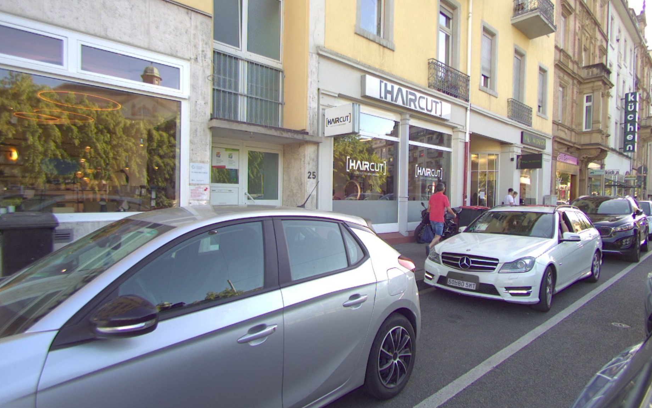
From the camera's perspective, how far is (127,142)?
386 inches

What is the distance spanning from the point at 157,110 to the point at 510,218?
7.55 meters

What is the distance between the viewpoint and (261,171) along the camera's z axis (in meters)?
9.13

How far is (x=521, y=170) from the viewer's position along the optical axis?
1557 centimetres

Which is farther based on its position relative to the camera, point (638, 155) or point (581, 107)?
point (638, 155)

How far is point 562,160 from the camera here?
18952 millimetres

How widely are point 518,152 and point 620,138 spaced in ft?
69.9

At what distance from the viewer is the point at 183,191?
6.00 meters

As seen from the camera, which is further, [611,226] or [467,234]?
[611,226]

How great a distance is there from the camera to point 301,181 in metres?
7.82

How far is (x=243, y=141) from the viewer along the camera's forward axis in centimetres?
763

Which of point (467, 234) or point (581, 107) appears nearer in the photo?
point (467, 234)

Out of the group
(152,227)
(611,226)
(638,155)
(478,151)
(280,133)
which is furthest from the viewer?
(638,155)

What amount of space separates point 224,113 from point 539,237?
5.74 m

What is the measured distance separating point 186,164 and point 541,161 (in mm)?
14296

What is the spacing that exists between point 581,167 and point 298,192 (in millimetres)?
21032

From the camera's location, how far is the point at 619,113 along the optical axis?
28.0 metres

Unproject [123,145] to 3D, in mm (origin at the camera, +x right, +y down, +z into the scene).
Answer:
(-5866, -1633, 10129)

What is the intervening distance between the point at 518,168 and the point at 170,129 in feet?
46.4

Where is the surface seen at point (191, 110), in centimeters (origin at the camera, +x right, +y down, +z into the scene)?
(-232, -156, 605)

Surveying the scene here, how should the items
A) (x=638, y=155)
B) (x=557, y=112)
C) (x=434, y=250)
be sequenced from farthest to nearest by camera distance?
(x=638, y=155), (x=557, y=112), (x=434, y=250)

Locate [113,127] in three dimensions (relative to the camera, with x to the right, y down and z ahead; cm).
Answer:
(-684, -237, 1125)

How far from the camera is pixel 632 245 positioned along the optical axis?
8.63m
